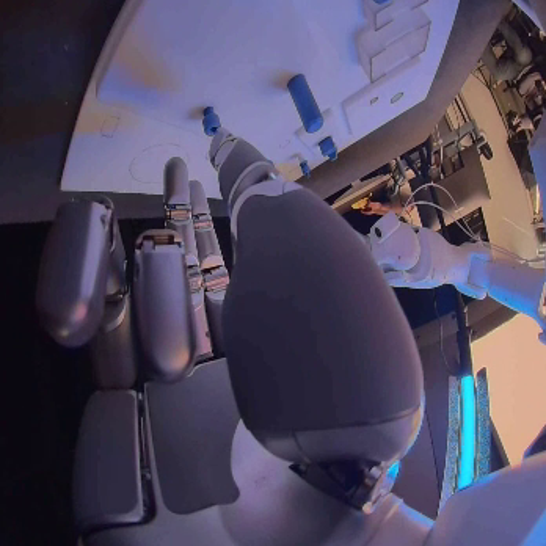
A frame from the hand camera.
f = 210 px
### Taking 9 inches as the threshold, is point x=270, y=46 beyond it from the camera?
No.

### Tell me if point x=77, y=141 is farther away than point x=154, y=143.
No.

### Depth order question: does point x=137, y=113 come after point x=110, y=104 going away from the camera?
Yes.

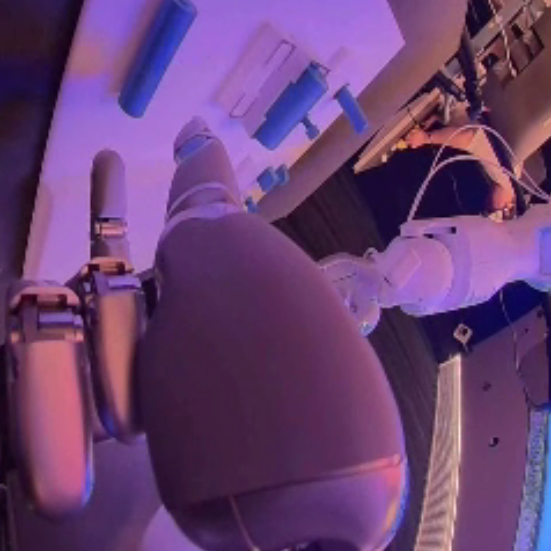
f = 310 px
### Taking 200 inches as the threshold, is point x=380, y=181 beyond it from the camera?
No.

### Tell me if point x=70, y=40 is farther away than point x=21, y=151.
No.

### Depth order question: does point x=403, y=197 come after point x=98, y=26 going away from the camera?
Yes.

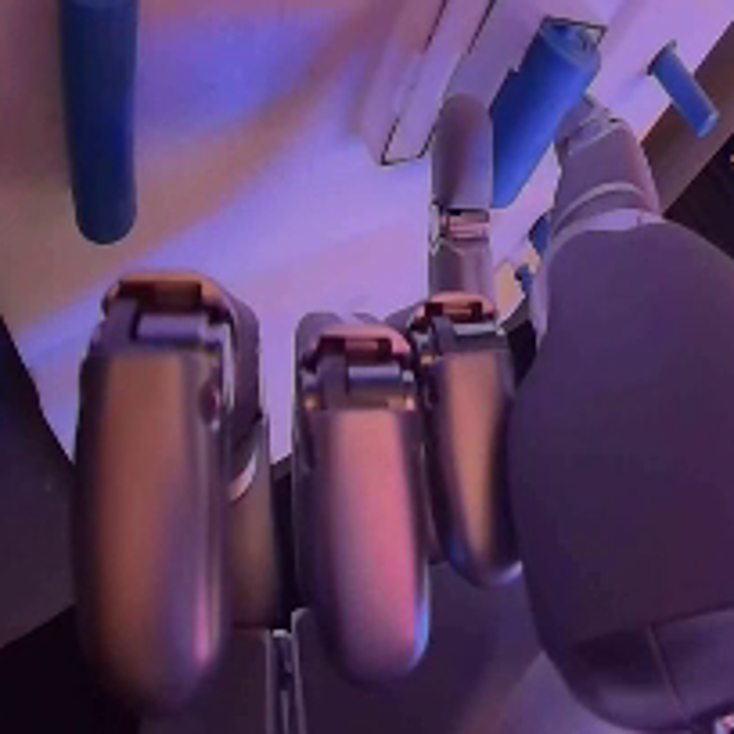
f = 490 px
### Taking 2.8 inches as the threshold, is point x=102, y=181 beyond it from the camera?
Yes.

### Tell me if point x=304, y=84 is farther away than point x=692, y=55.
No.

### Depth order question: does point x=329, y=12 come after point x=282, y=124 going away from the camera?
No.

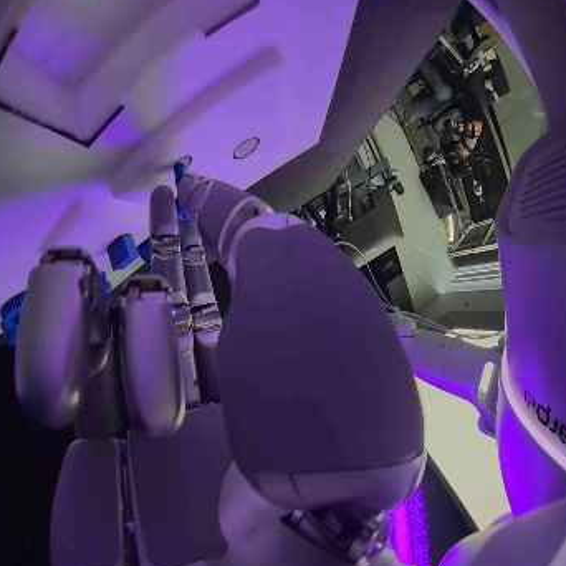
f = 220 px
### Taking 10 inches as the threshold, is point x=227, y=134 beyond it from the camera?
No.

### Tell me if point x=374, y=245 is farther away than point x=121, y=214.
Yes.

